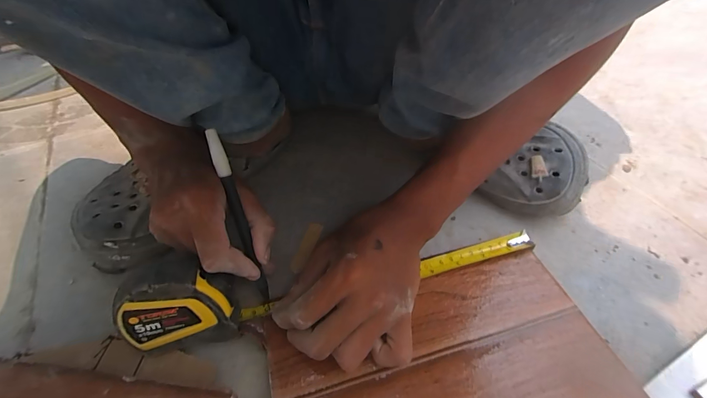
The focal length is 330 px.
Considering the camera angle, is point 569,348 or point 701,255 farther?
point 701,255

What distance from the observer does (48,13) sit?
156 millimetres

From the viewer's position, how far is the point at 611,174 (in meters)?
0.40

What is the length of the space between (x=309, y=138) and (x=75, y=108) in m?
0.36

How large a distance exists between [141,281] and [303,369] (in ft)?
0.43

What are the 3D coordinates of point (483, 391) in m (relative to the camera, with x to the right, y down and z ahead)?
(0.093, 0.137, 0.233)

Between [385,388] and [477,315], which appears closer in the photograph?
[385,388]

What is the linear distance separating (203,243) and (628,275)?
1.243ft

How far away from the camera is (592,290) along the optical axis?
303 millimetres

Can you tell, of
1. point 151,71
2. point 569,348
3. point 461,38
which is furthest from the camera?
point 569,348

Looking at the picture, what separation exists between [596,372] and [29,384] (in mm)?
399

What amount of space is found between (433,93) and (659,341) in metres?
0.28

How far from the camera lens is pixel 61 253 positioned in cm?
32.6

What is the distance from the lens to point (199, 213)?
0.753ft

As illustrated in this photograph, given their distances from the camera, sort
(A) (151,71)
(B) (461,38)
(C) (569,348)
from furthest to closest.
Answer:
(C) (569,348)
(A) (151,71)
(B) (461,38)

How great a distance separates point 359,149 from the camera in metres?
0.42

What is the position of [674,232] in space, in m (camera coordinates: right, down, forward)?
(0.334, 0.034, 0.340)

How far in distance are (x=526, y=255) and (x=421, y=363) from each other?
14.4cm

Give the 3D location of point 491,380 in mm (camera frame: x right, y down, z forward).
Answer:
(101, 132, 238)

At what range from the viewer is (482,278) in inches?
11.51

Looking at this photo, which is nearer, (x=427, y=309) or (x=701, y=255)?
(x=427, y=309)

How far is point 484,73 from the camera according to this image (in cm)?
17.4

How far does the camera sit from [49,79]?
1.729 ft
